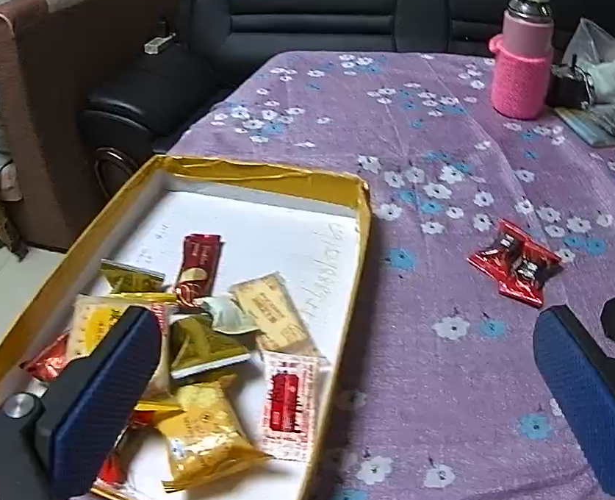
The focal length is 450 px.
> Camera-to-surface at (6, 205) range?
About 55.3 inches.
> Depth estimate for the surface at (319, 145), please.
About 20.9 inches.
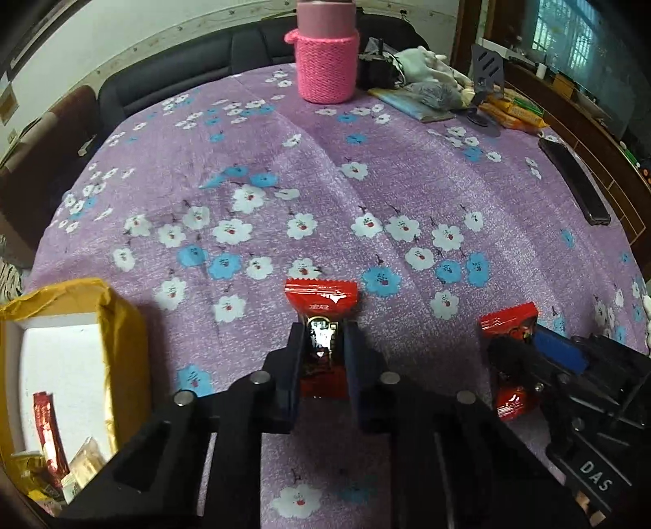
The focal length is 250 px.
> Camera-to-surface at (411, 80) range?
About 11.3 inches.
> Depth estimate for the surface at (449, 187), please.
About 7.3 inches.
